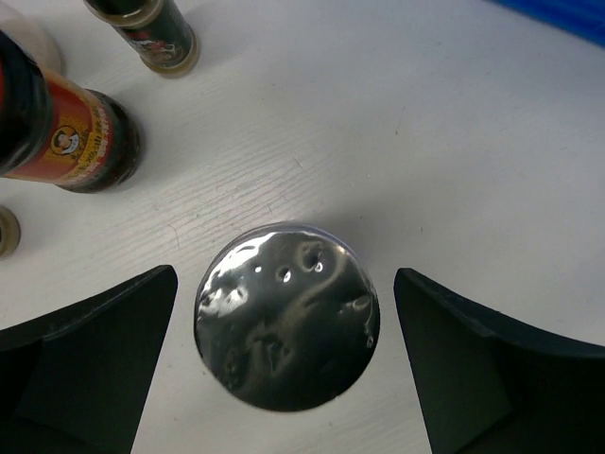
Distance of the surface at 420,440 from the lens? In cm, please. roughly 26.2 cm
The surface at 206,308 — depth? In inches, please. roughly 4.3 in
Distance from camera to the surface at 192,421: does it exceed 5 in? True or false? true
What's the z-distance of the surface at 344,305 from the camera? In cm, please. roughly 10.6 cm
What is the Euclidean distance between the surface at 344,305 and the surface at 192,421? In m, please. roughly 0.210 m
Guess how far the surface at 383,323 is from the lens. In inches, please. roughly 10.2 in
